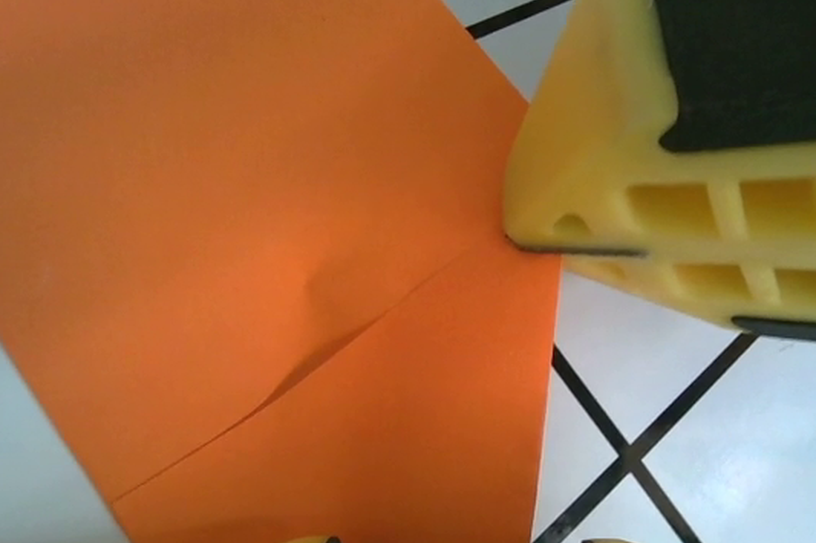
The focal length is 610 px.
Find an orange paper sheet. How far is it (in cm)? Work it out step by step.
Pixel: (244, 269)
Edge pixels: (3, 342), (550, 342)
Size in the image = 550 - 3 = 547 px
Real size ≈ 9.7 cm
Distance from the camera = focal length · real size / size in the image = 610 · 9.7 / 547 = 10.8 cm
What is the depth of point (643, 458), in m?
0.130
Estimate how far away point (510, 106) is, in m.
0.143
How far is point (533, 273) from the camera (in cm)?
13.1
